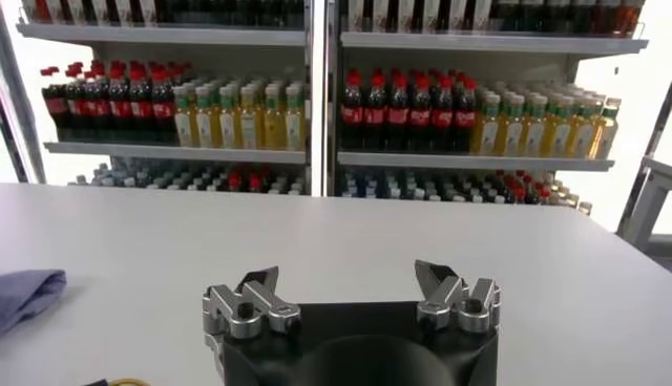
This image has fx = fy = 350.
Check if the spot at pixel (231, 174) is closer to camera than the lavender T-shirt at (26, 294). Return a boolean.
False

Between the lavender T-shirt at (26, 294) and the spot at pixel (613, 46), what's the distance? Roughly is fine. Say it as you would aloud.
One thousand three hundred seventy-nine millimetres

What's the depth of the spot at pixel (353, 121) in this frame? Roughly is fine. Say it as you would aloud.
One thousand one hundred millimetres

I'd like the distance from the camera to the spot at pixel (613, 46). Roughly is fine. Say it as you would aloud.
Nine hundred eighty-six millimetres

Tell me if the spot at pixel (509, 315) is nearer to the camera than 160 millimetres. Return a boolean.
False

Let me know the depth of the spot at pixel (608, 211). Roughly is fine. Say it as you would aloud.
One thousand six hundred sixty-two millimetres

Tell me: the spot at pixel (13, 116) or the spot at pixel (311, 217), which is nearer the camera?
The spot at pixel (311, 217)

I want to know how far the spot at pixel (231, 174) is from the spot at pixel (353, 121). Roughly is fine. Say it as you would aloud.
Four hundred seventy-eight millimetres

